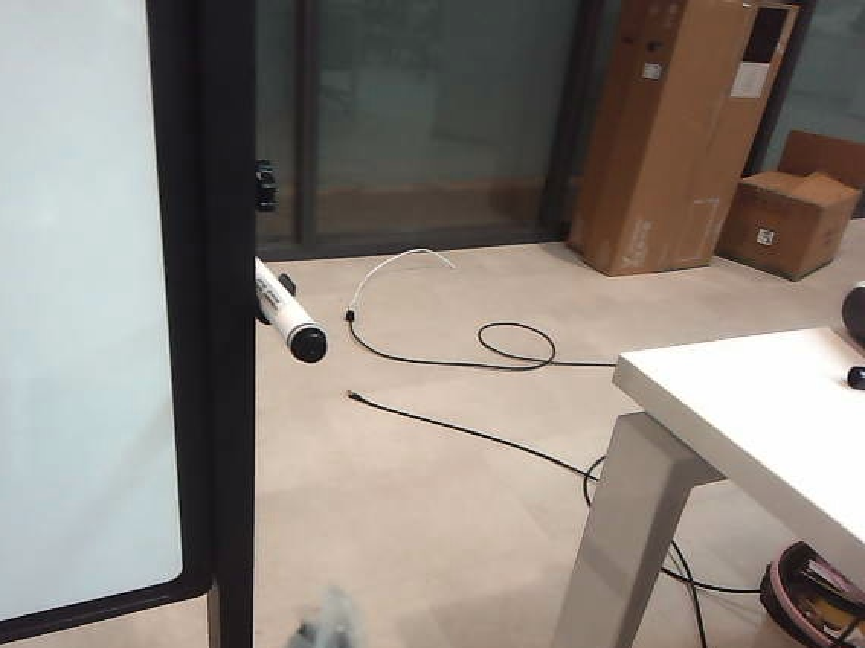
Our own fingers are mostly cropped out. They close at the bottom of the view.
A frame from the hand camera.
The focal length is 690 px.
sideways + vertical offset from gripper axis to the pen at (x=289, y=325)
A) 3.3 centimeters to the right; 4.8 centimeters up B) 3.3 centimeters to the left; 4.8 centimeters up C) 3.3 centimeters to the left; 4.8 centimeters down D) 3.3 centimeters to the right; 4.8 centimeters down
C) 3.3 centimeters to the left; 4.8 centimeters down
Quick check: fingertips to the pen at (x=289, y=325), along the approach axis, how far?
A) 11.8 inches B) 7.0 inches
B) 7.0 inches
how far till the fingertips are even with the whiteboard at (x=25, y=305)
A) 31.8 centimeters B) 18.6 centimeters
B) 18.6 centimeters
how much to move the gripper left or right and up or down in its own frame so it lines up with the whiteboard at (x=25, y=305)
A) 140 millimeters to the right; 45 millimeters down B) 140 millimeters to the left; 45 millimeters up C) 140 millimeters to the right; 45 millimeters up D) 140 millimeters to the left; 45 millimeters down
D) 140 millimeters to the left; 45 millimeters down
